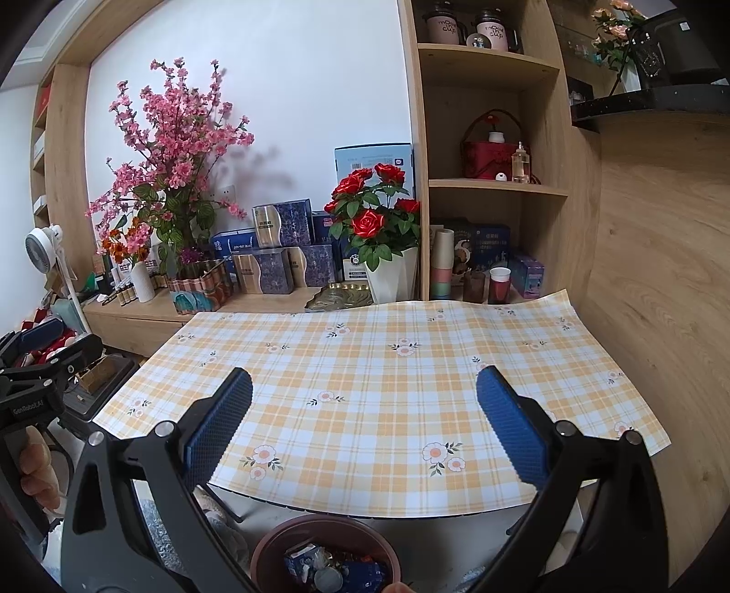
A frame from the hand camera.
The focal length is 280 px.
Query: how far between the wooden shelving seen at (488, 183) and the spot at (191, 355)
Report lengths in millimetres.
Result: 885 millimeters
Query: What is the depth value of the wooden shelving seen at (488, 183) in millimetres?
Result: 622 millimeters
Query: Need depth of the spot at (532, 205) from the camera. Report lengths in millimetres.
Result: 825 millimeters
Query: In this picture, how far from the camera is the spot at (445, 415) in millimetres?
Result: 432 millimeters
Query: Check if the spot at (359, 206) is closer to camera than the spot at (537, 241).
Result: Yes
